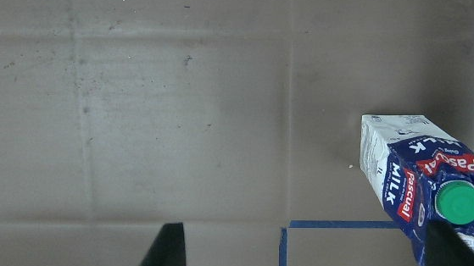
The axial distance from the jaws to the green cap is 13 cm.
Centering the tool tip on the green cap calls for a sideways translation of 12 cm right.
